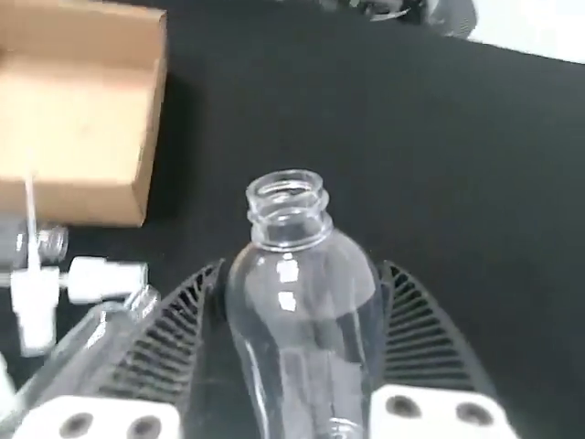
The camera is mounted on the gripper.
- nearest pick (the point at (170, 89), the point at (569, 22)): point at (170, 89)
- camera-nearest of the point at (20, 201) and the black table at (440, 137): point at (20, 201)
- distant one of the point at (532, 107), the point at (130, 216): point at (532, 107)
